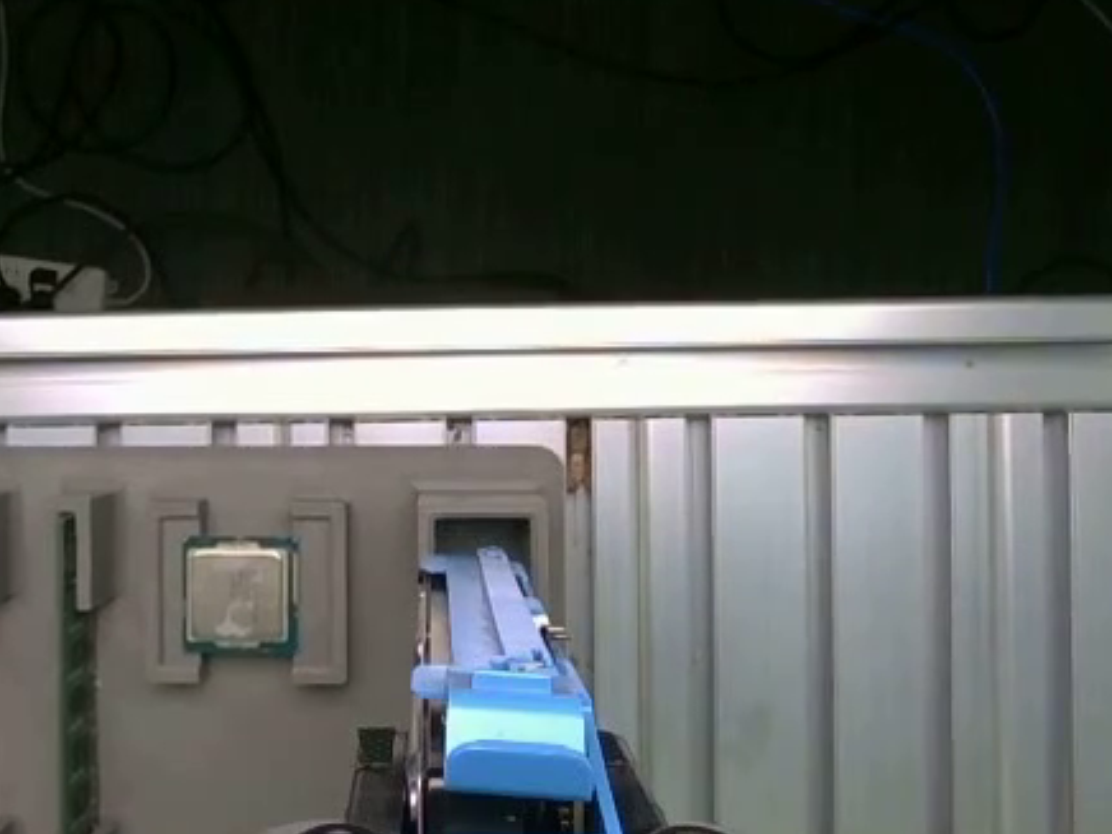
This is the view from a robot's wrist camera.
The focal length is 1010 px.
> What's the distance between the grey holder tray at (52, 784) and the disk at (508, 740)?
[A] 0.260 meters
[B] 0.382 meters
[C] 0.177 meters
A
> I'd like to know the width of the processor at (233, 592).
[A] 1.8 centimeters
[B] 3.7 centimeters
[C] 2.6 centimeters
B
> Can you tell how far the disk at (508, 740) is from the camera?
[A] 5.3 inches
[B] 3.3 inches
A
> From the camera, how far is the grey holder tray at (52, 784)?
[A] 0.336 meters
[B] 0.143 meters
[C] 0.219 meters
A
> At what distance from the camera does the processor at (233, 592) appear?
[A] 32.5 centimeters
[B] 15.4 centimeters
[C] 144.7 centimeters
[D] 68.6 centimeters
A
